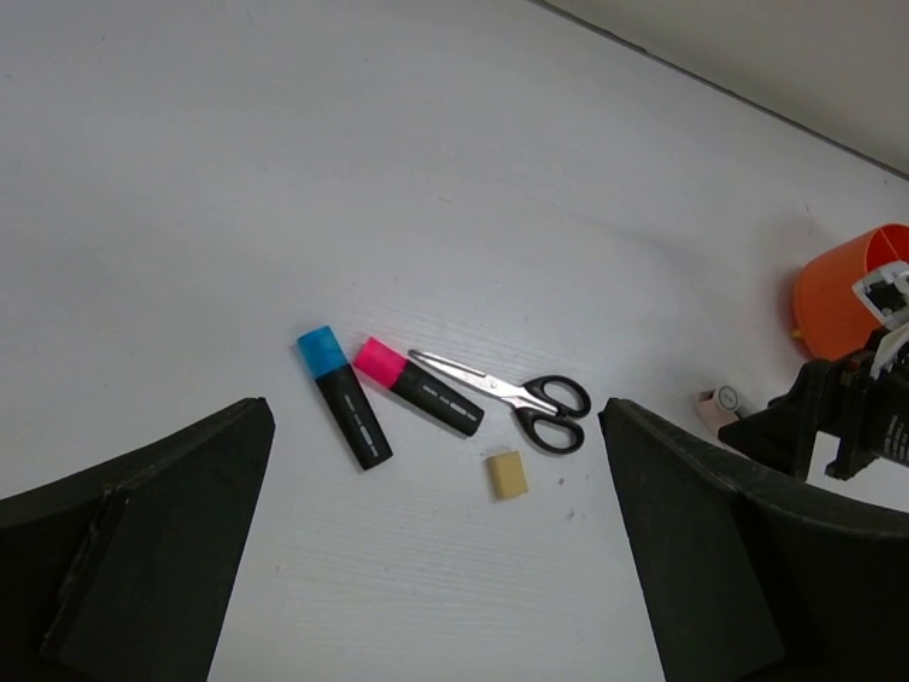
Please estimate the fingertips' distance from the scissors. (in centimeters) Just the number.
30.4

